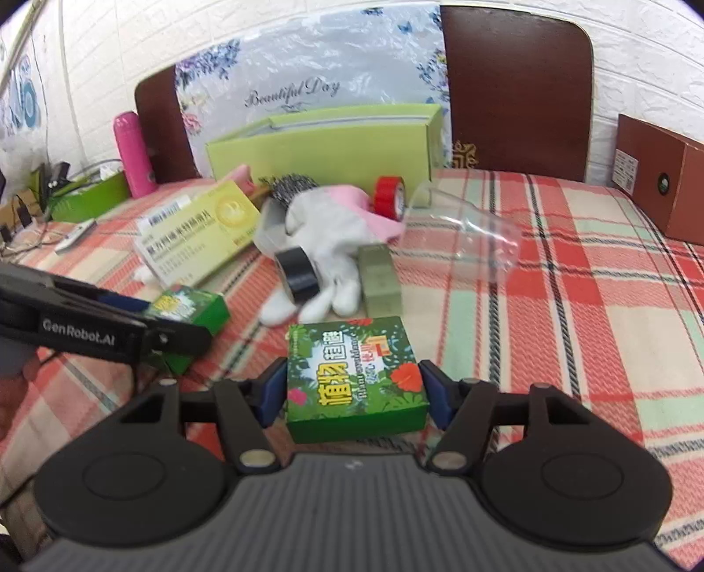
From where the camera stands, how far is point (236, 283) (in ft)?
0.863

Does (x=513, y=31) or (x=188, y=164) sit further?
(x=188, y=164)

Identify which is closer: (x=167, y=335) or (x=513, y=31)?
(x=167, y=335)

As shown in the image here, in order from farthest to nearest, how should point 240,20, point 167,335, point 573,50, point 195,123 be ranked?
1. point 195,123
2. point 240,20
3. point 573,50
4. point 167,335

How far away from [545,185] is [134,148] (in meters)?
0.751

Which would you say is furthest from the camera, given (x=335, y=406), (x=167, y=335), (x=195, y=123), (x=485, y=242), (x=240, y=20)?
(x=195, y=123)

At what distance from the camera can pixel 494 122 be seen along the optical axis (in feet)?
1.259

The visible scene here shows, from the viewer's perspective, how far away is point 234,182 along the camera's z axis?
30.5 centimetres

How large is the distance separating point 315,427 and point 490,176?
0.385 m

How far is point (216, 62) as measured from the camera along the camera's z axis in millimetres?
438

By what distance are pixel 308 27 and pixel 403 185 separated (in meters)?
0.314

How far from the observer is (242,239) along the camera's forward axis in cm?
29.3

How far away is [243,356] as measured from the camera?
199 millimetres

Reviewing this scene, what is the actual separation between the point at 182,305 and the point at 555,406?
8.50 inches

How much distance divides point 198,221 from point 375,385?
0.232 m

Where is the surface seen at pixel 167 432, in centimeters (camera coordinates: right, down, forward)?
(-4.1, 3.3, 5.8)

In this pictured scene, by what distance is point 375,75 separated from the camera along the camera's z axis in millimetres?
396

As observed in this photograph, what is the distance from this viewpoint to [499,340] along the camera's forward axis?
187mm

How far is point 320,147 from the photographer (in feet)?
1.057

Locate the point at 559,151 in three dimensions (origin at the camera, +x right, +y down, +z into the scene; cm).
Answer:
(29.4, -19.0, 37.0)

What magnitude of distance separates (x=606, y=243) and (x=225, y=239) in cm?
36.6

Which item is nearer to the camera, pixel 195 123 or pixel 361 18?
pixel 361 18

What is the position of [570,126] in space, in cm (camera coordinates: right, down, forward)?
(30.2, -22.1, 34.2)
